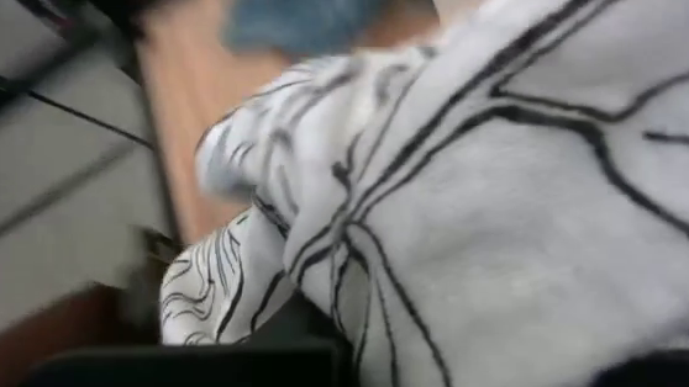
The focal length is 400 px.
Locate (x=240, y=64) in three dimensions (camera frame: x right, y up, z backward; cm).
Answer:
(-11.3, 14.0, -43.0)

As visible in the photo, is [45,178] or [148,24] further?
[45,178]

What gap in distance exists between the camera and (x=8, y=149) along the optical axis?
2063 millimetres

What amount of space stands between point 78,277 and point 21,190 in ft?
2.44

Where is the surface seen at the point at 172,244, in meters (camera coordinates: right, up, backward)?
(-0.147, -0.044, -0.337)

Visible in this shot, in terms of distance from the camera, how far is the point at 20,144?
80.46 inches

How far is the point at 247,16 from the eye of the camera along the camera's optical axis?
1.383 feet

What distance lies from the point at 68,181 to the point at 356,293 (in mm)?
2098

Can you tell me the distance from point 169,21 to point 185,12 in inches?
1.00

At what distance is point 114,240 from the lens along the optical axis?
1493 mm

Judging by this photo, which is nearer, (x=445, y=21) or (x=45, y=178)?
(x=445, y=21)

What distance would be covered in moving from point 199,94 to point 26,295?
1613 mm

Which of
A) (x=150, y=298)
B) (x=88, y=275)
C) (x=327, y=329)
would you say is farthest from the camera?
(x=88, y=275)

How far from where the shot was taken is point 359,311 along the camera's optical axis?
0.07 metres

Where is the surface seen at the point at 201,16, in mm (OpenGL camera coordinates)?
(-181, 225, -500)

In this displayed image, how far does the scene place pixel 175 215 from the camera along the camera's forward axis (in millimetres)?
362

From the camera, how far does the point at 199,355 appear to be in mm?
35

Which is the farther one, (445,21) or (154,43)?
(154,43)

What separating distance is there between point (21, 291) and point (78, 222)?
1.094 feet

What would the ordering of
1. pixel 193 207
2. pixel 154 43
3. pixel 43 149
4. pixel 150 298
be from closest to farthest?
pixel 150 298 → pixel 193 207 → pixel 154 43 → pixel 43 149

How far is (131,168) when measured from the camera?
5.416 ft

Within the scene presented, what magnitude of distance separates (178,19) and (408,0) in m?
0.31

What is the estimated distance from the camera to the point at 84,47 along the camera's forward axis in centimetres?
54.8
